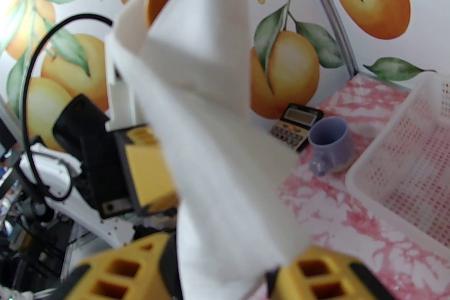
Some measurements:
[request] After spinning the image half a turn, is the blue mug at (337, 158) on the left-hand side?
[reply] Yes.
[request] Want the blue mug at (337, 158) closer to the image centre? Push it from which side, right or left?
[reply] Right.
